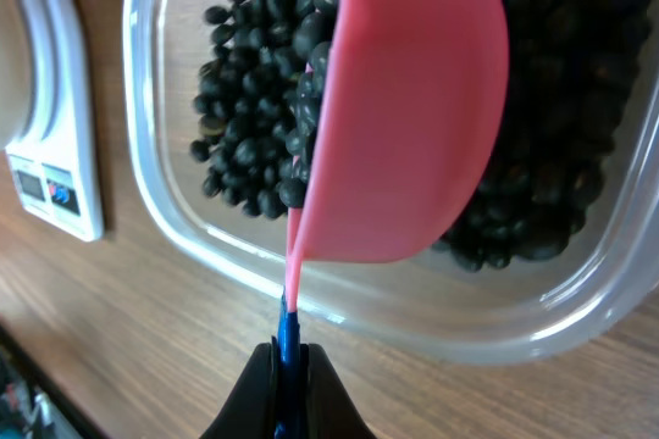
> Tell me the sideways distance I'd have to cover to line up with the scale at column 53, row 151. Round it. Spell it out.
Left twenty centimetres.
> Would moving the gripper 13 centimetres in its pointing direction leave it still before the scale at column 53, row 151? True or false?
True.
